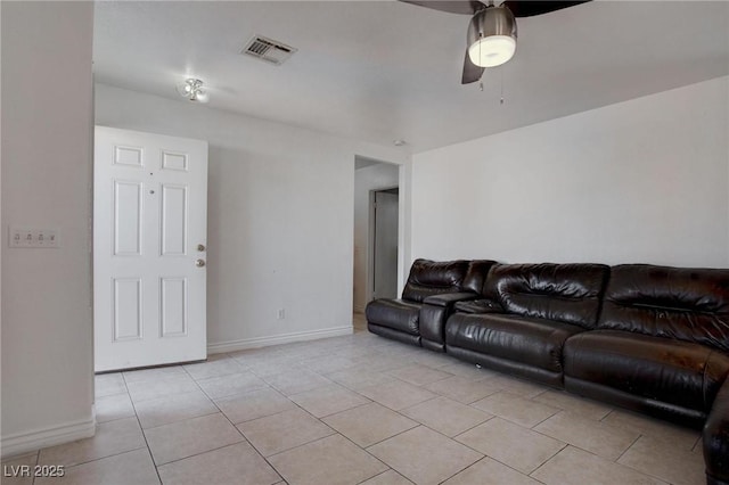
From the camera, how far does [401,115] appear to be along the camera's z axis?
3.64 metres

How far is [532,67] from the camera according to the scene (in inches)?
102

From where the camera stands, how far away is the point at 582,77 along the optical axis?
2748mm

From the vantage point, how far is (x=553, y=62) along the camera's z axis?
8.27 ft

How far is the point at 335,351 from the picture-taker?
3711 mm

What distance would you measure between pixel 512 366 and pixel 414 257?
2481 millimetres

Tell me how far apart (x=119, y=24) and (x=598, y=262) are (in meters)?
4.11

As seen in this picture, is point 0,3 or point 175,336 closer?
point 0,3

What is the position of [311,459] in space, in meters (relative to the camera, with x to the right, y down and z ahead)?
(-0.26, 1.08, 1.79)

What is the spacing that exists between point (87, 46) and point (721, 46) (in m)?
3.81

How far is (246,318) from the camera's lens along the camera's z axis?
3729mm

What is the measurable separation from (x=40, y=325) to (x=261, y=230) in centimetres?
214

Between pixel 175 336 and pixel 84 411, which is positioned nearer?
pixel 84 411

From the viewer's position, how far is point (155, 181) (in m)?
3.11

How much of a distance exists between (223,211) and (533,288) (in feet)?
10.2

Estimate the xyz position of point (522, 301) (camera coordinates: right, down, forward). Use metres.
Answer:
(1.50, 0.56, 3.41)

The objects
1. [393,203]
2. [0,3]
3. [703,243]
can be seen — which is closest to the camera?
[0,3]

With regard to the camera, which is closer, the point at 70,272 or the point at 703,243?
the point at 70,272

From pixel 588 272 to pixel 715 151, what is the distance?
1266 mm

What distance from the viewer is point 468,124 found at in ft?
12.7

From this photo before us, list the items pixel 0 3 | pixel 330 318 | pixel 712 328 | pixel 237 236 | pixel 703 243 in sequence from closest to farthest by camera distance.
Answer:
1. pixel 0 3
2. pixel 712 328
3. pixel 703 243
4. pixel 237 236
5. pixel 330 318

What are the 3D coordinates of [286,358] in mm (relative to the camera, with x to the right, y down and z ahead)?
(-748, 1109, 3447)

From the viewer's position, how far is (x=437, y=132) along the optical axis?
4176 mm
